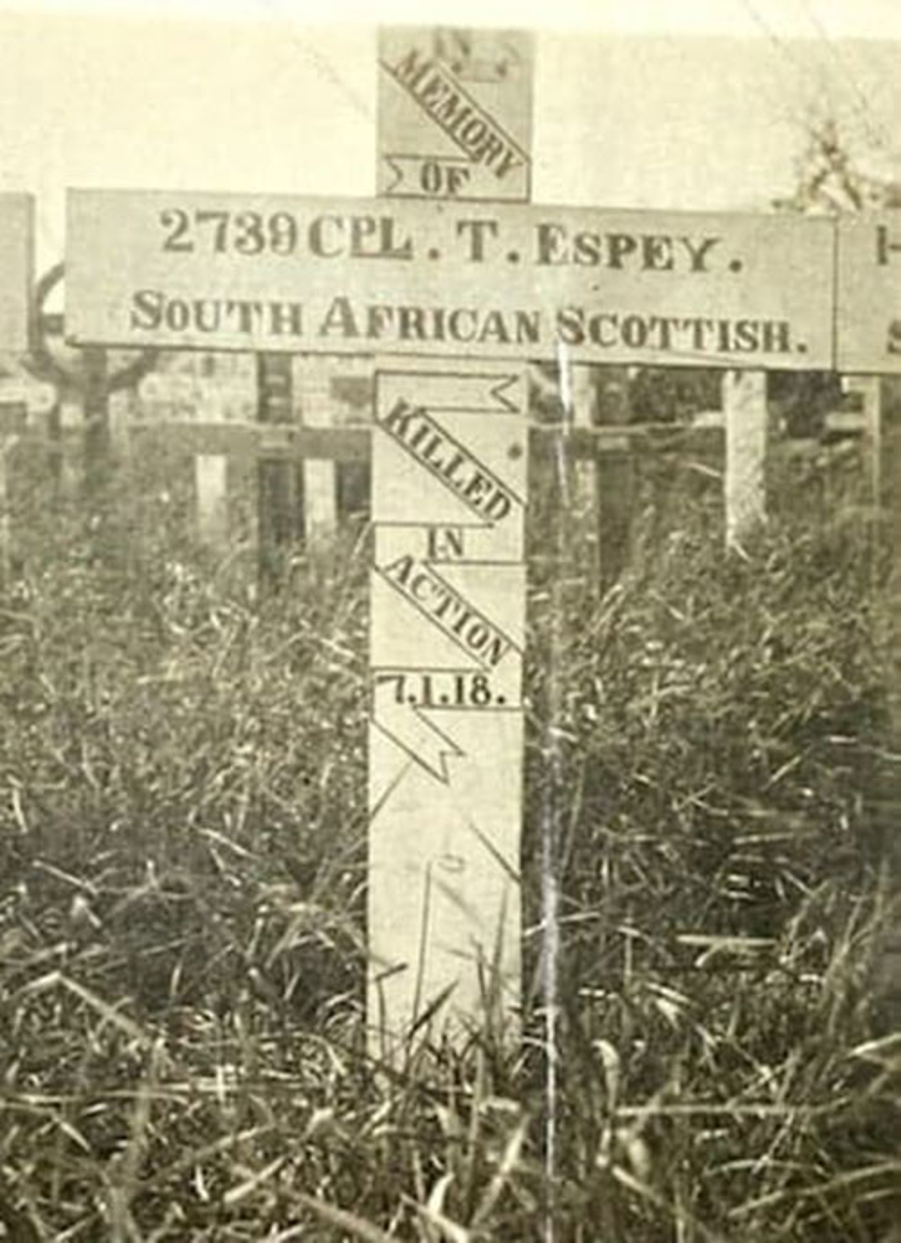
What's the distance between the wooden grave cross at [449, 433] and the vertical cross post at [449, 589]? Reply in plain English. Answer: As the crow flies, the wooden grave cross at [449, 433] to the vertical cross post at [449, 589] is 0.13 m.
What's the distance between point [739, 108] and point [119, 305]? Reply in plain English. Answer: As the crow flies, point [739, 108] to point [119, 305] is 0.57 m.
What's the distance between point [869, 952] and point [745, 716]? Reply in plain English. Answer: As the crow flies, point [869, 952] to point [745, 716] is 0.23 m.
what depth is the wooden grave cross at [449, 433] at
Reply in plain English. Answer: The distance between the lens and the wooden grave cross at [449, 433] is 2.90 m.
Need depth of the vertical cross post at [449, 589] from the camera. Reply in plain English. Answer: Along the camera's viewing axis, the vertical cross post at [449, 589] is 2.90 m out.
Give me the range from the camera to point [119, 305]. Reply in plain English. Answer: Point [119, 305] lies at roughly 2.88 m from the camera.
Can you tell how far point [869, 952] is from the camera? Reply in plain English. Answer: The image puts point [869, 952] at a depth of 2.93 m.
How much distance separates the camera from point [739, 108]? Reply in plain English. Answer: In camera coordinates, point [739, 108] has a depth of 2.94 m.
